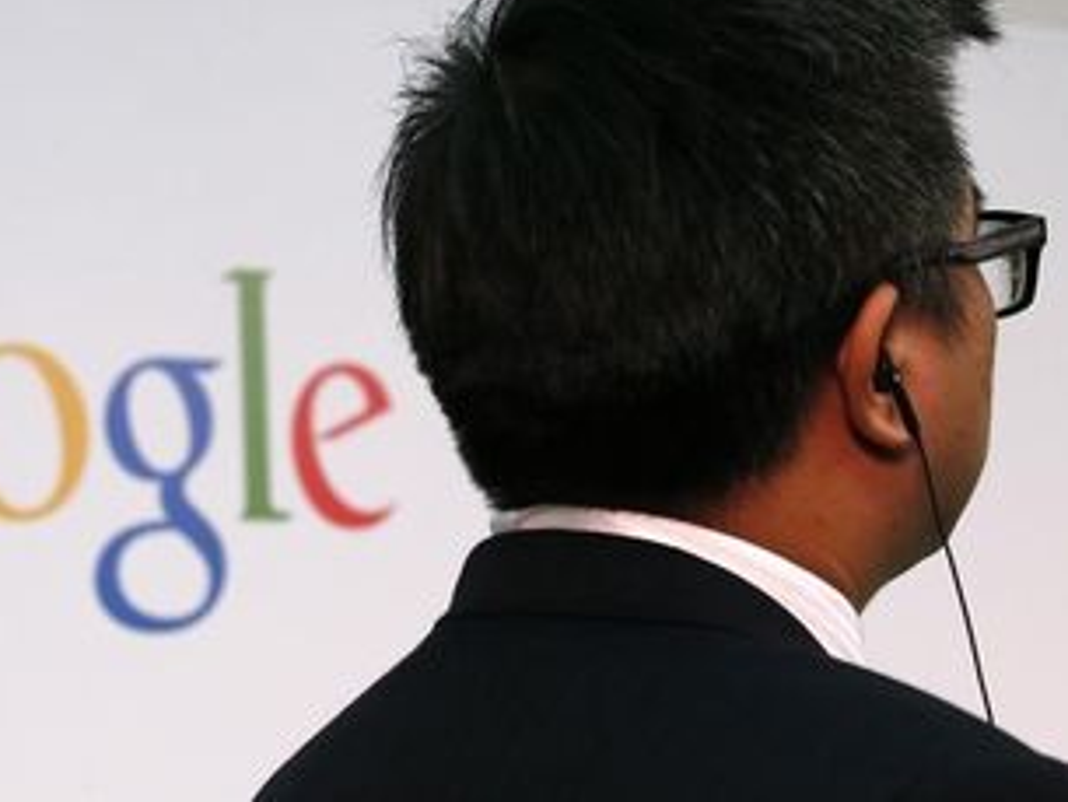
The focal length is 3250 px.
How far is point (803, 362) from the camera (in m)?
1.23
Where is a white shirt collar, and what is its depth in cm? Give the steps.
Location: (723, 555)
Edge pixels: (498, 513), (859, 618)
Size in the image = √((859 − 498)² + (618 − 513)²) = 376 px
Real size ≈ 14.3 cm
Depth = focal length × real size / size in the image = 3250 × 14.3 / 376 = 123.6 cm
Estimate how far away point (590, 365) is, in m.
1.24
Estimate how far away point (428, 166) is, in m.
1.29
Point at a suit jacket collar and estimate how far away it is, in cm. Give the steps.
Location: (618, 586)
Edge pixels: (467, 565), (821, 646)
Size in the image = √((821 − 467)² + (646 − 565)²) = 363 px
Real size ≈ 13.8 cm
Depth = focal length × real size / size in the image = 3250 × 13.8 / 363 = 123.6 cm
